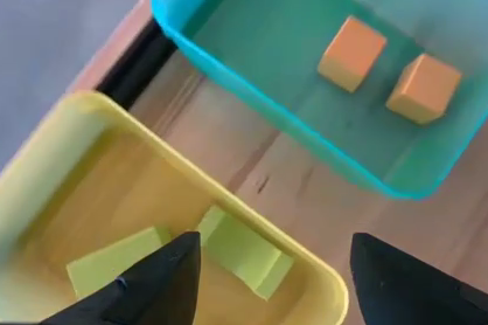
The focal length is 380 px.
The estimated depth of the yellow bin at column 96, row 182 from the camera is 10 inches.
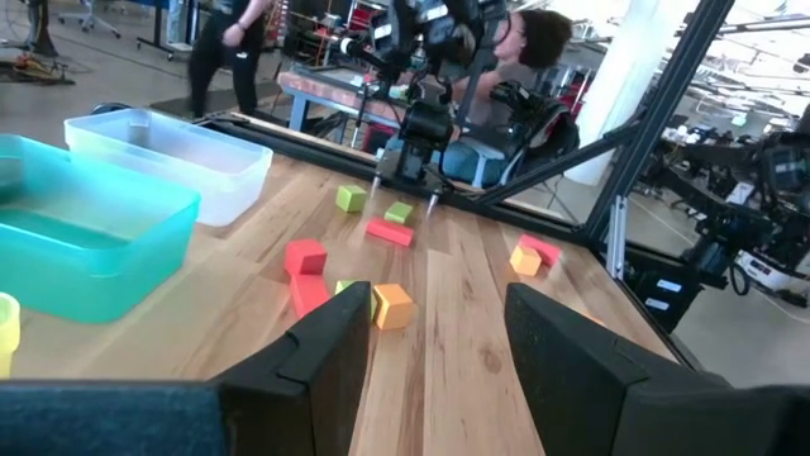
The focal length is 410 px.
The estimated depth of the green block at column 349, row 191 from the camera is 23 inches.
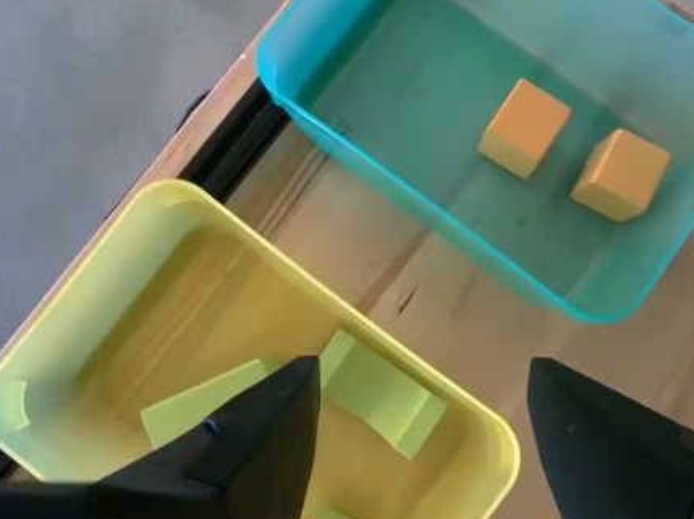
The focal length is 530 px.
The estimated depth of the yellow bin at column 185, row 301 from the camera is 10 inches.
